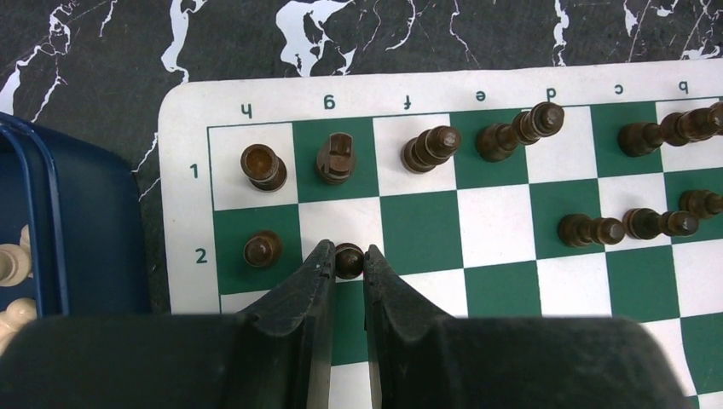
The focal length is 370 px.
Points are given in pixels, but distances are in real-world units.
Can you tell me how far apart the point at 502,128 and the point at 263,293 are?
4.94 inches

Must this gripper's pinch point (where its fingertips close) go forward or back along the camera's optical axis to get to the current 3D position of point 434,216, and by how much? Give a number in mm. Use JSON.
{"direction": "forward", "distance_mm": 22}

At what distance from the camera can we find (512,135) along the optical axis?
0.149 metres

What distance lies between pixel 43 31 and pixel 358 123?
5.61 inches

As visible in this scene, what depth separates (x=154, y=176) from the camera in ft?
0.525

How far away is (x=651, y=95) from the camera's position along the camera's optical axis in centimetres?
18.7

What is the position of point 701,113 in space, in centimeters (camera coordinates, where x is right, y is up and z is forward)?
(14.0, 3.8, 14.8)

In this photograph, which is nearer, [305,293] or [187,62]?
[305,293]

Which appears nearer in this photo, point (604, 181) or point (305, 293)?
point (305, 293)

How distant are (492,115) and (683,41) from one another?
0.382 ft

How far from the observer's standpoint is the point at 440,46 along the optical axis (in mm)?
177

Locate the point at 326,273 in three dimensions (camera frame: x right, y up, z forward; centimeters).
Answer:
(-0.8, -1.9, 11.0)

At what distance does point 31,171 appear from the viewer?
0.331ft

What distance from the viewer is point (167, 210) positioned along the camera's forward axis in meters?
0.159

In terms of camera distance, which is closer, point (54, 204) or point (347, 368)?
point (54, 204)

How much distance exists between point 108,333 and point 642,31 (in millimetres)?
255

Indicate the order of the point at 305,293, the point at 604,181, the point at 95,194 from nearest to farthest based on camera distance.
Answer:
the point at 305,293 < the point at 95,194 < the point at 604,181

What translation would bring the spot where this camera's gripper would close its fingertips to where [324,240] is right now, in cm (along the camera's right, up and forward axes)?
(-1.0, 0.4, 0.2)

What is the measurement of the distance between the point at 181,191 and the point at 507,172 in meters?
0.150

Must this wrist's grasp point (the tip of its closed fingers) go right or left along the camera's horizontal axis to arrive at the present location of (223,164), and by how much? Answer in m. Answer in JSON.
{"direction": "left", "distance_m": 0.055}

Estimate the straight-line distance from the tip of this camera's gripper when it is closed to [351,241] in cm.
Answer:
1.8

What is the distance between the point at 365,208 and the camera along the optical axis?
0.168 metres

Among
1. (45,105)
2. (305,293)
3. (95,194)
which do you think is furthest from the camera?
(45,105)

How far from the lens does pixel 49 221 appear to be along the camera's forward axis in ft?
0.345

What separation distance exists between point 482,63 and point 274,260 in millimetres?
136

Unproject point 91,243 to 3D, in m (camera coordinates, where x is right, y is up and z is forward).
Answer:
(-0.087, -0.012, 0.121)

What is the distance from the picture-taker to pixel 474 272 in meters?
0.172
